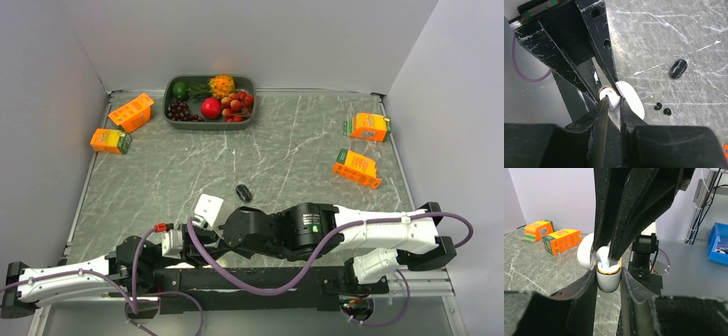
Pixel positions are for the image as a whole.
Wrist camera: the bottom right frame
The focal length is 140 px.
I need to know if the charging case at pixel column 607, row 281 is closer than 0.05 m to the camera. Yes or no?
No.

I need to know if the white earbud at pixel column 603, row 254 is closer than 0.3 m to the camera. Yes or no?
Yes.

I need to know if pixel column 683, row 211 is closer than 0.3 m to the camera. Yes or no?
No.

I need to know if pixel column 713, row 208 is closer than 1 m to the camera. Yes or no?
Yes.

